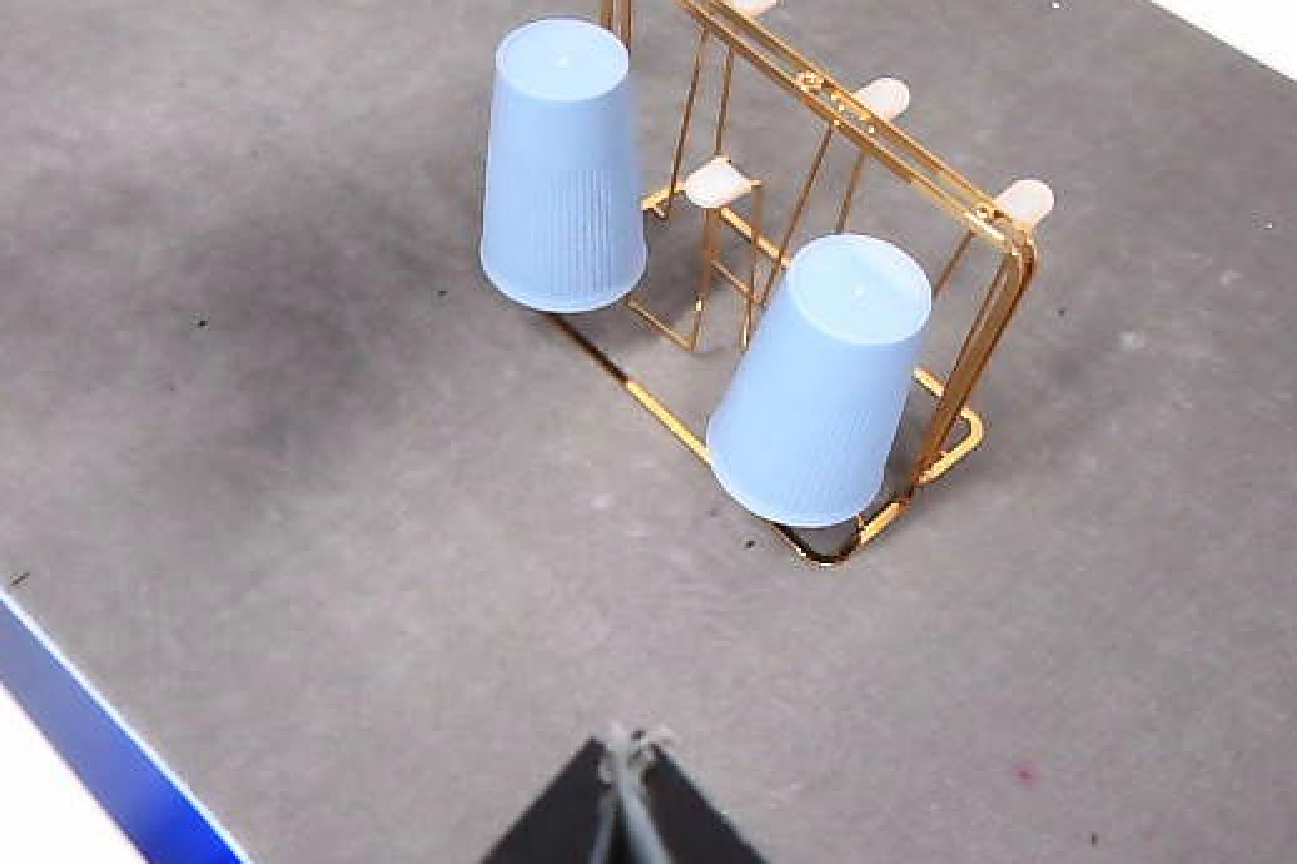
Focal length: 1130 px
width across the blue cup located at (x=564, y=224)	6.4cm.
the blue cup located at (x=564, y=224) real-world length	12.4cm.
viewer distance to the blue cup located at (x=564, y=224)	49.0cm.
